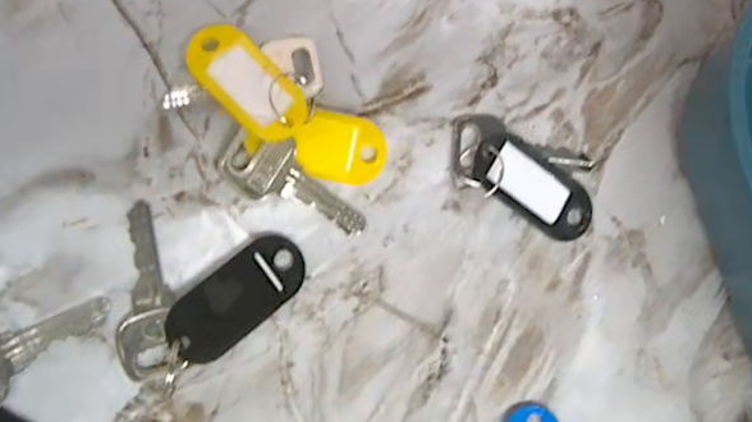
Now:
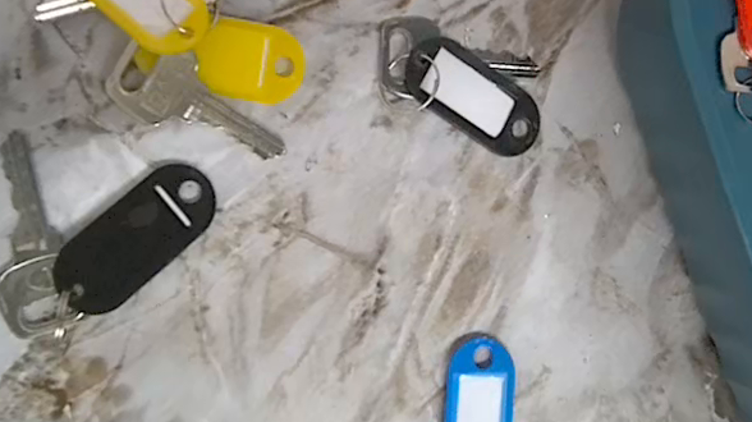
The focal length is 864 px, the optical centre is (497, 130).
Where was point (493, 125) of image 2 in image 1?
[549, 213]
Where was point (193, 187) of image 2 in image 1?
[287, 256]
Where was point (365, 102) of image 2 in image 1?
[437, 188]
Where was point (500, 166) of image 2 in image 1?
[555, 250]
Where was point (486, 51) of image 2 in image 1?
[546, 147]
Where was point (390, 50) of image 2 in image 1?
[461, 142]
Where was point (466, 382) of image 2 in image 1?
out of view
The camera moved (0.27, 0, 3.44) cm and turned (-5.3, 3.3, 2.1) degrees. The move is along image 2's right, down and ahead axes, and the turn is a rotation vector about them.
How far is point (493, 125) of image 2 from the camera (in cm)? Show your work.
In image 1: (549, 213)
Lens distortion: small
Corrected for the turn = (549, 213) rotated by (5.3, -3.3, -2.1) degrees = (501, 132)
Shift in x = 501 − 493 = 8 px, too small to triangulate
Depth by eye ≈ 27.7 cm
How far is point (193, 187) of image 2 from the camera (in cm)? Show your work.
In image 1: (287, 256)
Lens distortion: small, but non-square pixels can throw off triangulation
Depth by eye ≈ 25.1 cm
